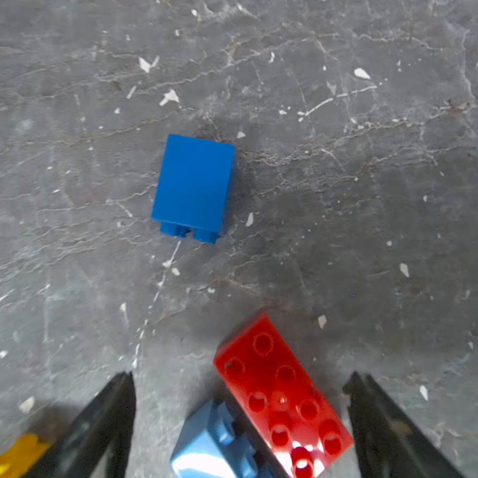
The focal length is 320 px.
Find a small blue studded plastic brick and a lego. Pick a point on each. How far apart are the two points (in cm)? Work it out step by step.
Small blue studded plastic brick: at (214, 464), depth: about 13.1 cm
Lego: at (189, 208), depth: about 14.3 cm
Offset across the image: about 9.8 cm
Depth offset = 14.3 - 13.1 = 1.2 cm
Straight-line distance = sqrt(offset across the image^2 + depth offset^2) = sqrt(9.8^2 + 1.2^2) = 9.9 cm
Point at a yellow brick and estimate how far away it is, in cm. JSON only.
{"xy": [7, 466], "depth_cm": 13.6}
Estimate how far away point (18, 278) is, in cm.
17.1
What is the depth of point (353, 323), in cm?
16.6
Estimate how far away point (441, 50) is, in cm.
18.6
